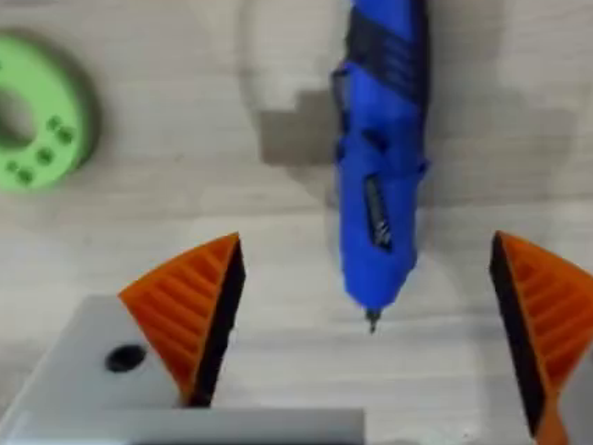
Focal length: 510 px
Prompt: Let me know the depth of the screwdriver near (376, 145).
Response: around 27.6 centimeters

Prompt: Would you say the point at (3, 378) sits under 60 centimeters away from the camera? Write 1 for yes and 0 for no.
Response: 1

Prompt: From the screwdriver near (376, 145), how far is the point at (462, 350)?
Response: around 19.3 centimeters

